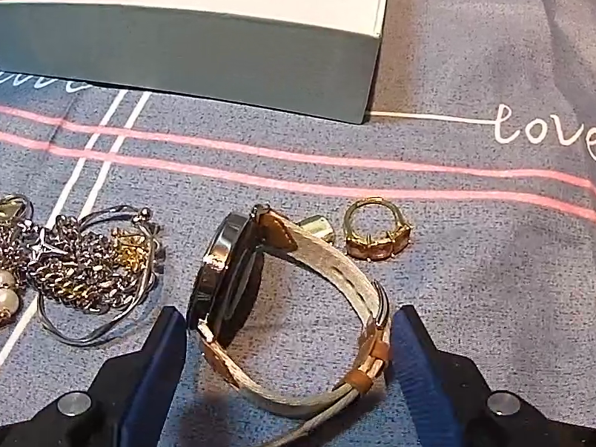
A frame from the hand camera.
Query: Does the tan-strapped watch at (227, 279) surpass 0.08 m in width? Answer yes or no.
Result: No
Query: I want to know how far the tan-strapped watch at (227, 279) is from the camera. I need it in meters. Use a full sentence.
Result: As far as I can tell, the tan-strapped watch at (227, 279) is 0.130 m from the camera.
